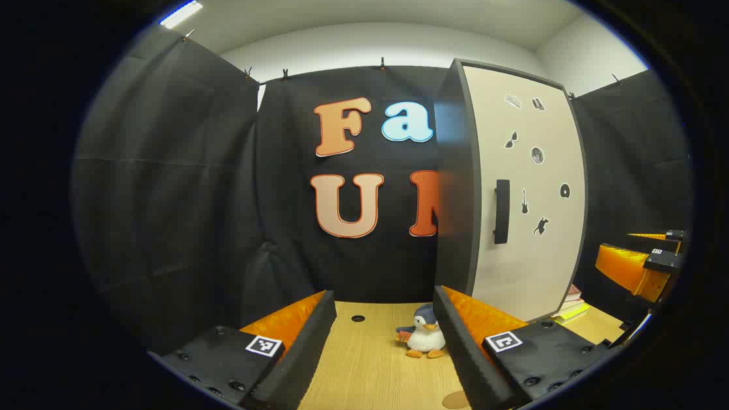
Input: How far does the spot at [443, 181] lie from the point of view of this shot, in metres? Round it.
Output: 0.65 metres.
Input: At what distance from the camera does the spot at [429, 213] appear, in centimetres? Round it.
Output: 87 centimetres.
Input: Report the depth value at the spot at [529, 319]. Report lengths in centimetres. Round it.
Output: 39 centimetres.
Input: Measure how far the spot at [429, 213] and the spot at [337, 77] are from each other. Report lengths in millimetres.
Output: 938 millimetres.
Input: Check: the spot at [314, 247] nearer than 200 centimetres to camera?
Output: Yes.
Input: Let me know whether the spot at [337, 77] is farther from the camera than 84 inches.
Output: No.
